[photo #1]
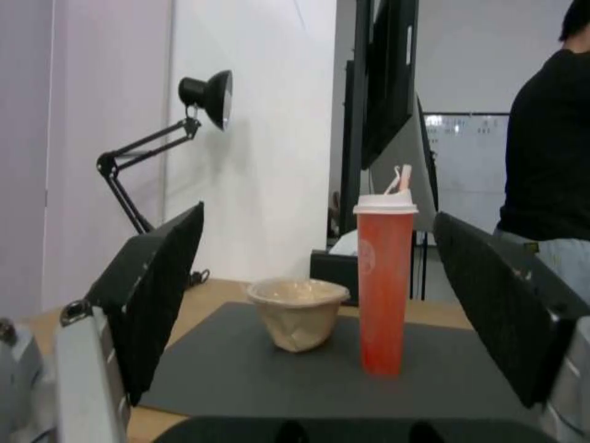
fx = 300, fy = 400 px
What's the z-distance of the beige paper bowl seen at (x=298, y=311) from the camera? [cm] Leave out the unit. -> 44.0
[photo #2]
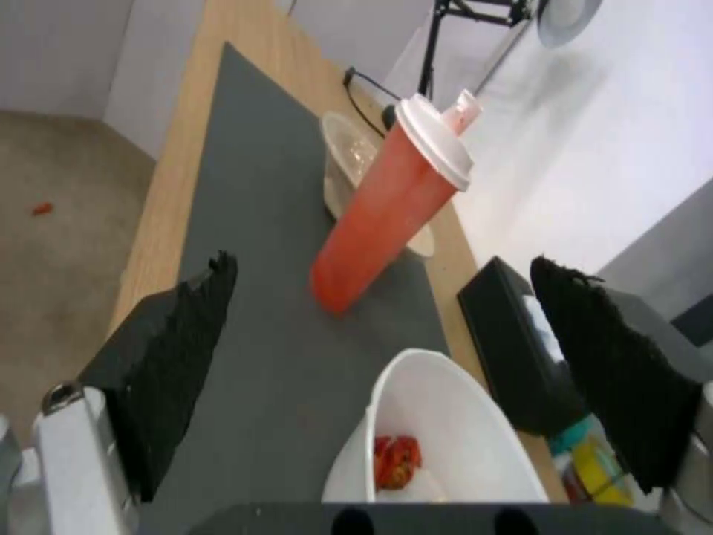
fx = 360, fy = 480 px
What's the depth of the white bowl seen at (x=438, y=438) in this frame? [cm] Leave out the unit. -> 36.3
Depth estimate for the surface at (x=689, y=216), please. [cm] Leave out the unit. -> 60.0
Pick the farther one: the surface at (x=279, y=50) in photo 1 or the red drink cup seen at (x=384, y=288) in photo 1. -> surface at (x=279, y=50) in photo 1
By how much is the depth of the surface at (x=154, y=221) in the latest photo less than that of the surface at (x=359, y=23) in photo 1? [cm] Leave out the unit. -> 70.3
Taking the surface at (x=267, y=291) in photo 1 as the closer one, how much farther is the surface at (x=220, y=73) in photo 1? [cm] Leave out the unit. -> 25.9
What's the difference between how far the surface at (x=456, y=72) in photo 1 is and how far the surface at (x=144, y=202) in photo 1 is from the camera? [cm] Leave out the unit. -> 204.3
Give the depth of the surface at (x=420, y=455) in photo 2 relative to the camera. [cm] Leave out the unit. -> 36.6
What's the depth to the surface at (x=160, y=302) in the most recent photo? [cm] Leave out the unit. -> 9.0
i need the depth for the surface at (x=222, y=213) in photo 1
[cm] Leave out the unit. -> 96.9
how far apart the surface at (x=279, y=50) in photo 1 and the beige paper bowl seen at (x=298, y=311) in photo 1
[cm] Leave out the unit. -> 72.9
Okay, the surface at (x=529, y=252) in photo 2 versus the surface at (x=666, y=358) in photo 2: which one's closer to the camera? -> surface at (x=666, y=358) in photo 2
